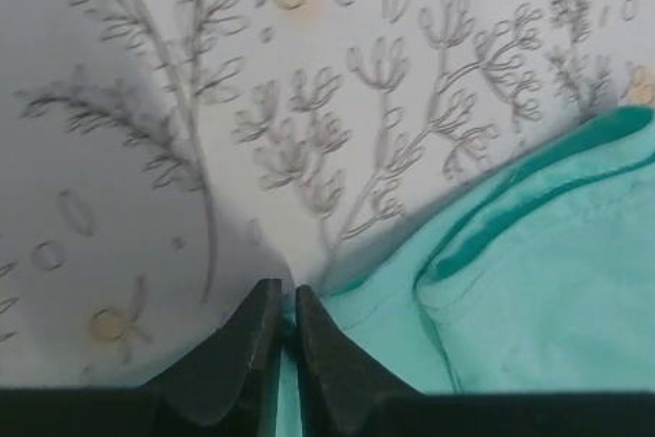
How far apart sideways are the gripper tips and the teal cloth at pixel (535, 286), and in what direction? right 8.4 cm
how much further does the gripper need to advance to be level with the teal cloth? about 2.5 cm
